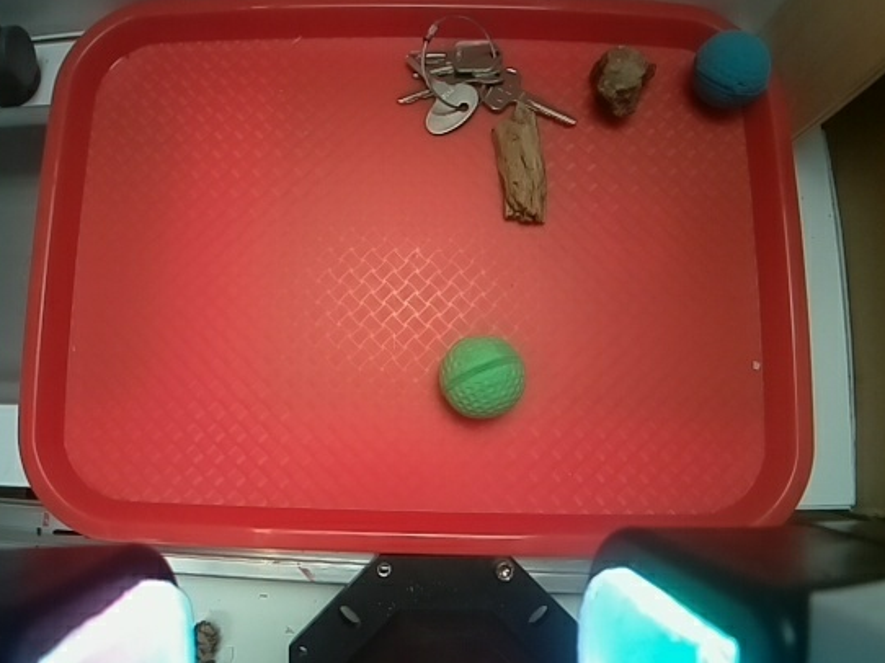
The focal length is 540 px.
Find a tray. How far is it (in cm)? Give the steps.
Location: (232, 312)
Edges: (31, 273), (802, 273)
Apparent size = 802 - 31 = 771 px
Actual size ~ 42.2 cm
Depth = focal length * actual size / apparent size = 540 * 42.2 / 771 = 29.6 cm
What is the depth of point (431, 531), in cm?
27.2
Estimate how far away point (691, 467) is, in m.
0.284
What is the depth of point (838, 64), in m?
0.238
